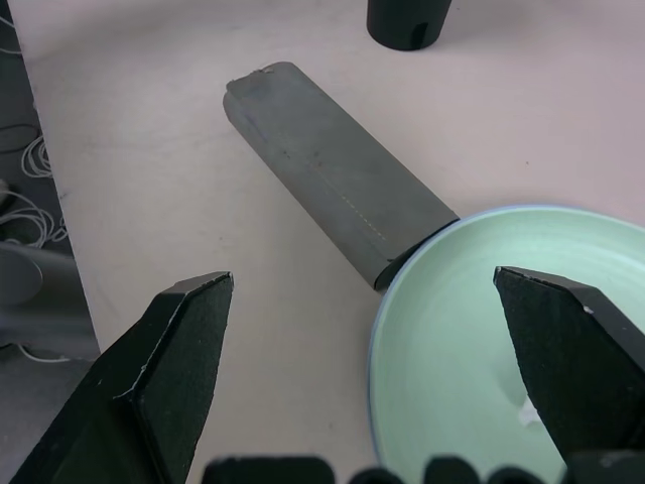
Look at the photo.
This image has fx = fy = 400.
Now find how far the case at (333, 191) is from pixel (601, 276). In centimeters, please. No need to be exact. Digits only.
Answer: 13
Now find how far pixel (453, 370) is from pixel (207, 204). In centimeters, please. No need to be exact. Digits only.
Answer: 14
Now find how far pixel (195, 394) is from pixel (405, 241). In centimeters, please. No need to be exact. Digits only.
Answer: 11
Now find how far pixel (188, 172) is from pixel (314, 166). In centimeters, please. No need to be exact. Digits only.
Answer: 7
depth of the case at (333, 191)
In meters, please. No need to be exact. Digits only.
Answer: 0.18
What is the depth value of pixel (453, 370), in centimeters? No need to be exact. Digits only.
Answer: 16
